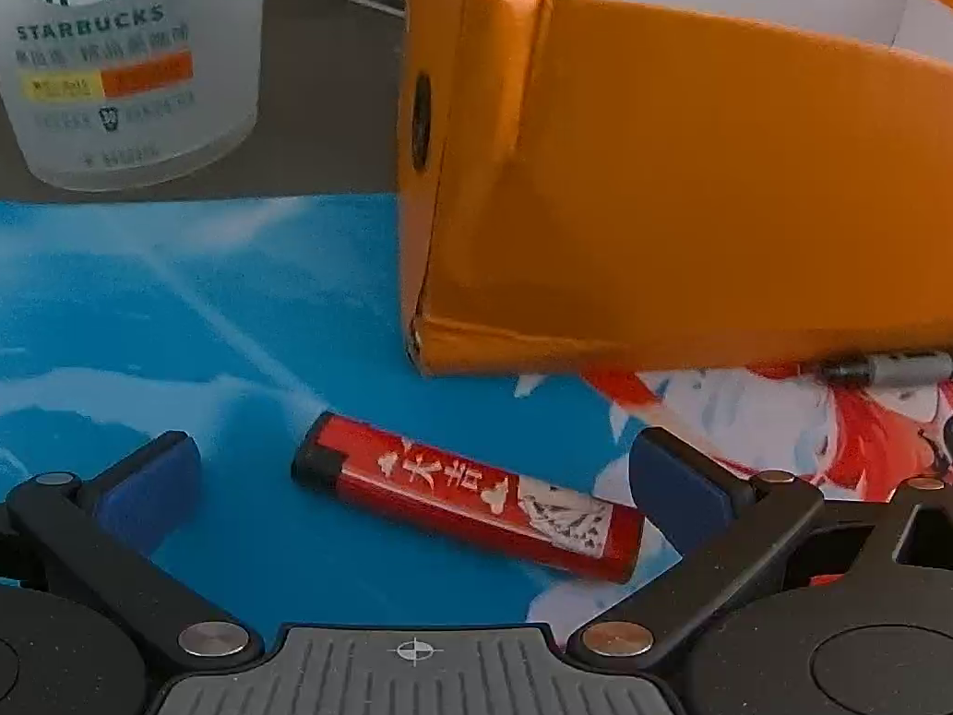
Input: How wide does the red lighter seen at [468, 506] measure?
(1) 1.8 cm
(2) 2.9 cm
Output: 1
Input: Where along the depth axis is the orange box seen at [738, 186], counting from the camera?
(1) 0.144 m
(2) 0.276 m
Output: 1
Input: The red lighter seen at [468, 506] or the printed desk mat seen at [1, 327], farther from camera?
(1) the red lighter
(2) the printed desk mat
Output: 2
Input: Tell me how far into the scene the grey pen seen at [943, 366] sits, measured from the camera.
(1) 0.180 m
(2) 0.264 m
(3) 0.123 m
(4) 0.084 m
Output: 1
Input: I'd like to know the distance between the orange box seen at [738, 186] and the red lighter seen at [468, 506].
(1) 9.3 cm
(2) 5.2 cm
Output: 1
